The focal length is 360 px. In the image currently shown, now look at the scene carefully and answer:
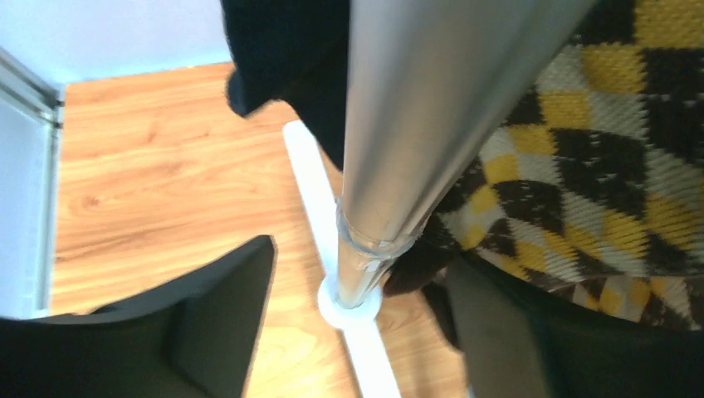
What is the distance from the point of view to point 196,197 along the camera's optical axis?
1.218 feet

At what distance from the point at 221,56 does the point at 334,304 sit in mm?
320

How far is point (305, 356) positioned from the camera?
327 mm

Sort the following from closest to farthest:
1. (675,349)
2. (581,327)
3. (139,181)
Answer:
(675,349) → (581,327) → (139,181)

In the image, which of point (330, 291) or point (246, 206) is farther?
point (246, 206)

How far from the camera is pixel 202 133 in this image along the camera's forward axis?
395mm

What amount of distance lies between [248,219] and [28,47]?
29.8cm

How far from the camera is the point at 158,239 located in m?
0.356

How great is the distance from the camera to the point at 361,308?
31.1cm

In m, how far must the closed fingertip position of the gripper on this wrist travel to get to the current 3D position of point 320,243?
0.198

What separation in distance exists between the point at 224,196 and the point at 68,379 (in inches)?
13.24

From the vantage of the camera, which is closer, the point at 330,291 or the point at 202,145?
the point at 330,291

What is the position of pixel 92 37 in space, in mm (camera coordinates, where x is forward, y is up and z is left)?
(379, 177, 284)

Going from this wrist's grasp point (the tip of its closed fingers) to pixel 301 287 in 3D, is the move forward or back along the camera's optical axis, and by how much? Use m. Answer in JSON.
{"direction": "forward", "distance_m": 0.197}

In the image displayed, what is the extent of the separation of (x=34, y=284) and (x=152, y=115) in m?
0.202

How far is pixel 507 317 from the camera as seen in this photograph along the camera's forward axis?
0.089 m

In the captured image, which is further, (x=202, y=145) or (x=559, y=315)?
(x=202, y=145)

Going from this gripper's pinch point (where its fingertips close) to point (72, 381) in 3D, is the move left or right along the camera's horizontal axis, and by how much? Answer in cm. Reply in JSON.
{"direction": "left", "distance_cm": 4.2}

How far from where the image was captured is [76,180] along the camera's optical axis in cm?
37.3

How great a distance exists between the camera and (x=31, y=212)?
1.178ft

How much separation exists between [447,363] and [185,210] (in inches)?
11.71

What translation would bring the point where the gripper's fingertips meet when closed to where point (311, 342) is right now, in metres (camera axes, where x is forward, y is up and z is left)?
(0.181, -0.111, 0.042)

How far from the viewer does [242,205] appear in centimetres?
37.1

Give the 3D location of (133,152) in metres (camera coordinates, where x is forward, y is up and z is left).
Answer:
(0.385, 0.055, 0.244)

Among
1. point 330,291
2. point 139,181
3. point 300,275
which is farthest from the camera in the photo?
point 139,181

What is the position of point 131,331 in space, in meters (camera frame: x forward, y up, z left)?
(0.061, -0.022, 0.039)

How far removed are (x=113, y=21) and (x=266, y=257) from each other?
376 mm
